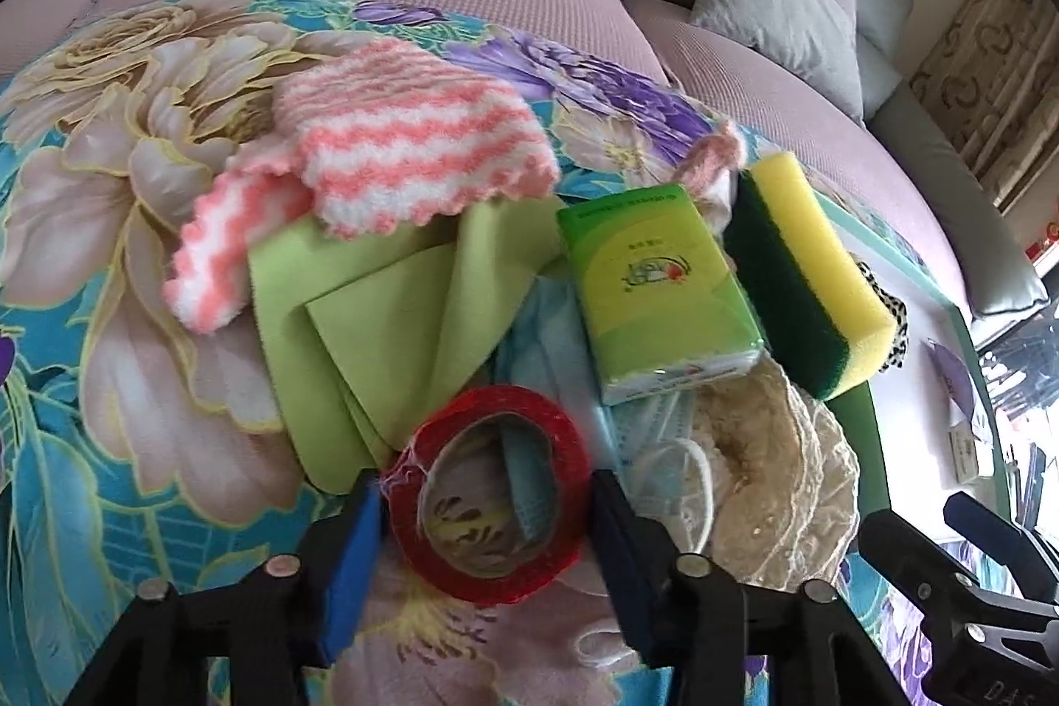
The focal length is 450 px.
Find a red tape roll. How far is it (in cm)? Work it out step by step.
Pixel: (404, 484)
Edge pixels: (409, 563), (577, 430)
Span in the image = √((577 - 409)² + (563 - 430)²) = 214 px
True span ≈ 5.5 cm
Depth = focal length × true span / span in the image = 450 × 5.5 / 214 = 11.6 cm
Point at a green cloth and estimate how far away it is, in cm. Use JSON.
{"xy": [375, 331], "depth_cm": 13.2}
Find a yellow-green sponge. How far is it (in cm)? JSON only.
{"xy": [826, 324], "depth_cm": 12.2}
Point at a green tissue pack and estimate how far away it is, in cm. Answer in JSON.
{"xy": [670, 321], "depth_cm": 11.2}
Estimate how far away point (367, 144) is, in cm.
12.4
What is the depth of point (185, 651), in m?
0.06
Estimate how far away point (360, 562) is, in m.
0.09
